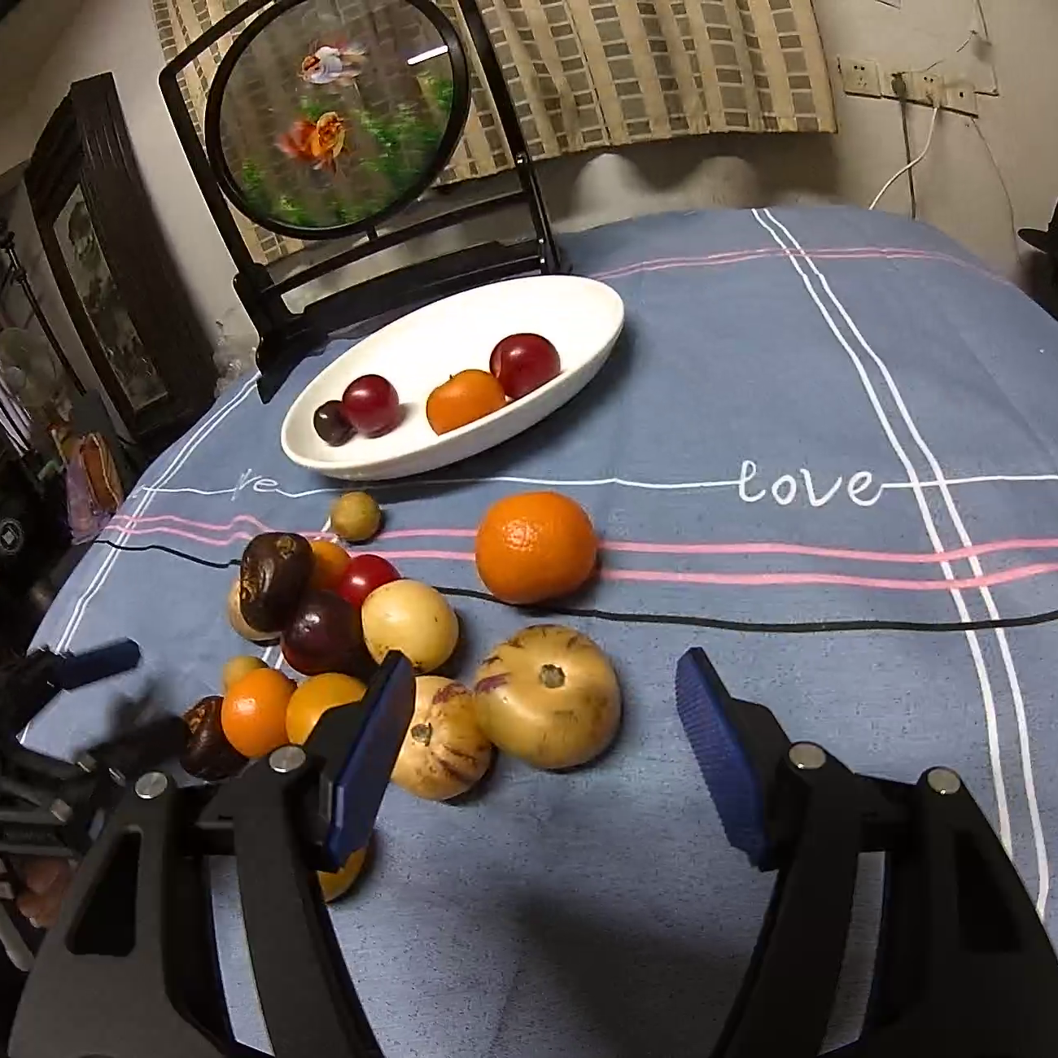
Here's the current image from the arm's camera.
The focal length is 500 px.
the orange at <535, 545> width (centimeters) ... 4.5
the orange at <535, 545> depth from viewpoint (centimeters) ... 17.3
more remote of the dark brown fruit at <272, 574> and the white oval plate ... white oval plate
